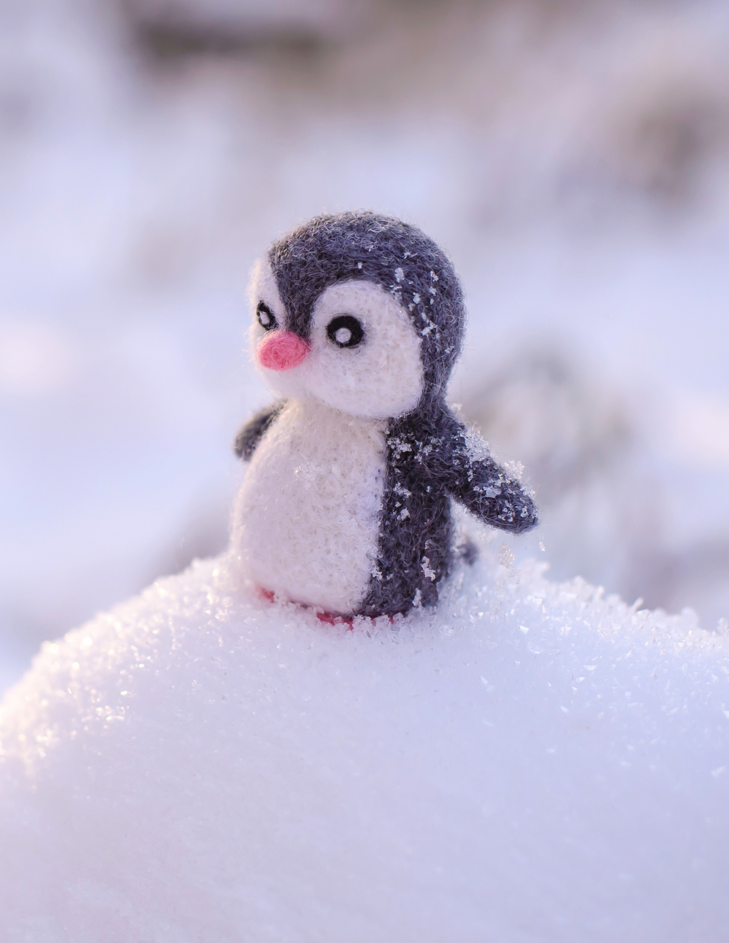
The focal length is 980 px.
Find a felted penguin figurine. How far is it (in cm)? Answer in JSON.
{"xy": [359, 421], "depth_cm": 16.7}
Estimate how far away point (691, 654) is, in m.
0.162
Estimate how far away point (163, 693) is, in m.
0.157
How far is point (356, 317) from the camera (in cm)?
15.4
